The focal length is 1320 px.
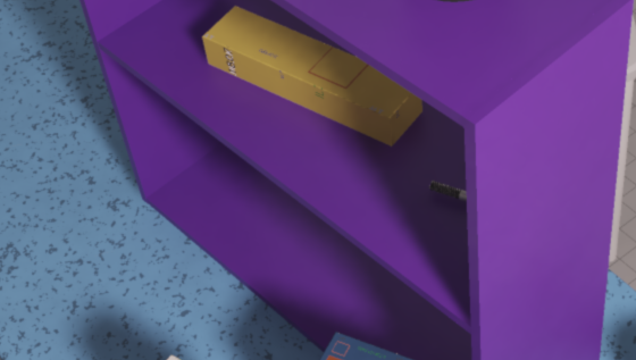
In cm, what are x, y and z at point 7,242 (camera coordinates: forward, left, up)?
(137.0, 32.0, -6.4)

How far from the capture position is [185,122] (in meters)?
1.358

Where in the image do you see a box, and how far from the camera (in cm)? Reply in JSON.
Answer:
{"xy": [311, 75], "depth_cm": 110.4}

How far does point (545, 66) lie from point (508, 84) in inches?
1.11

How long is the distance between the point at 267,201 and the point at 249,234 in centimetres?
4.5

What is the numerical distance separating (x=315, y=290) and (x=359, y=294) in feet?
0.143

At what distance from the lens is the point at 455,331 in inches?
48.32

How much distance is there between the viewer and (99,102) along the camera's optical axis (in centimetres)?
149.2

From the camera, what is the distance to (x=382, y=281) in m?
1.274

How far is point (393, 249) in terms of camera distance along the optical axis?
1017mm

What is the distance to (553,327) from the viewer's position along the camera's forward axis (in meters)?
1.049

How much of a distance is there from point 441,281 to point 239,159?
0.455m

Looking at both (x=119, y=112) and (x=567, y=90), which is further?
(x=119, y=112)

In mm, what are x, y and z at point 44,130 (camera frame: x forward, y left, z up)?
(1473, 303, 56)

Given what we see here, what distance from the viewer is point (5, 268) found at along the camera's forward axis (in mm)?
1347

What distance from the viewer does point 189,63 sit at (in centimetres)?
118.0
